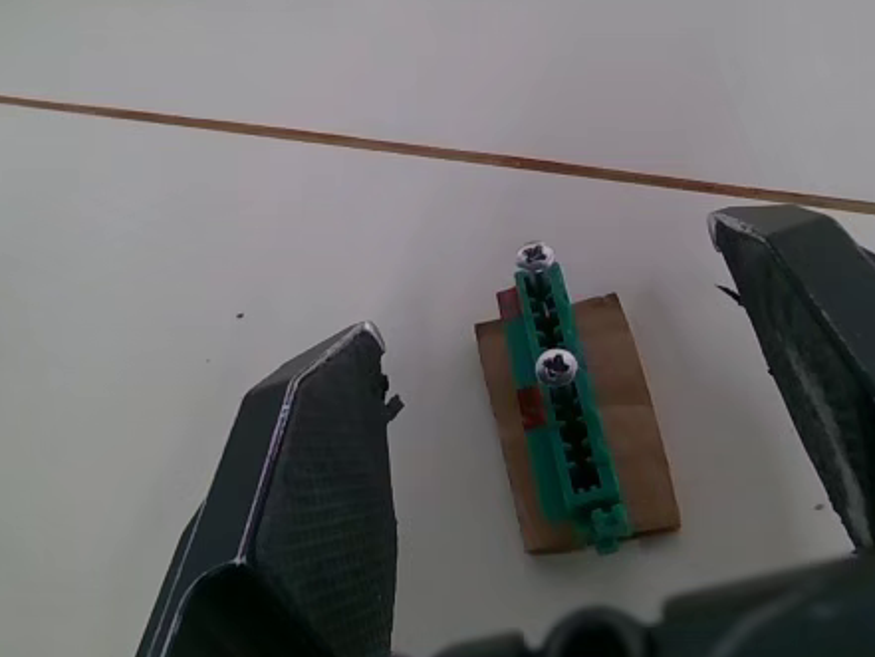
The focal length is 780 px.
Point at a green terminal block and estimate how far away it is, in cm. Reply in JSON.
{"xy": [576, 485], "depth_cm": 11.0}
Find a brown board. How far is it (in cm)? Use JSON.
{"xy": [622, 392], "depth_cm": 12.2}
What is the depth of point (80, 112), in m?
0.191
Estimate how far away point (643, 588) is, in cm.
10.7
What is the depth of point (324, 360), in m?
0.091
